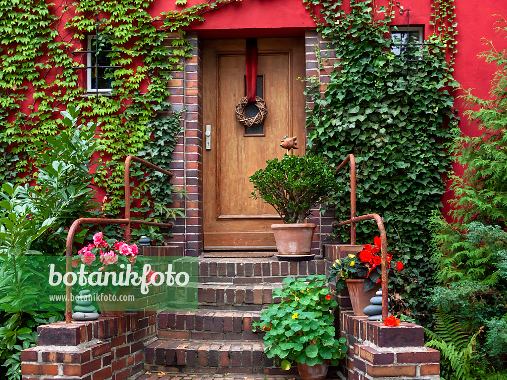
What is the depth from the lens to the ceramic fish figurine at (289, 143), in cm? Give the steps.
Edges: (280, 144), (296, 144)
Physical span across the line of sight ≈ 15.9 cm
Span in pixels = 296 − 280 = 16 px
Focal length ≈ 420 px
Depth = focal length × physical span ÷ span in pixels = 420 × 15.9 ÷ 16 = 417.4 cm
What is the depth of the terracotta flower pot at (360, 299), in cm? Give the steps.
Edges: (363, 279), (363, 315)
Physical span across the line of sight ≈ 25.1 cm
Span in pixels = 315 − 279 = 36 px
Depth = focal length × physical span ÷ span in pixels = 420 × 25.1 ÷ 36 = 292.8 cm
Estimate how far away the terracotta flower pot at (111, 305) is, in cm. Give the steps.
Edges: (97, 301), (128, 301)
Physical span across the line of sight ≈ 22.1 cm
Span in pixels = 128 − 97 = 31 px
Depth = focal length × physical span ÷ span in pixels = 420 × 22.1 ÷ 31 = 299.4 cm
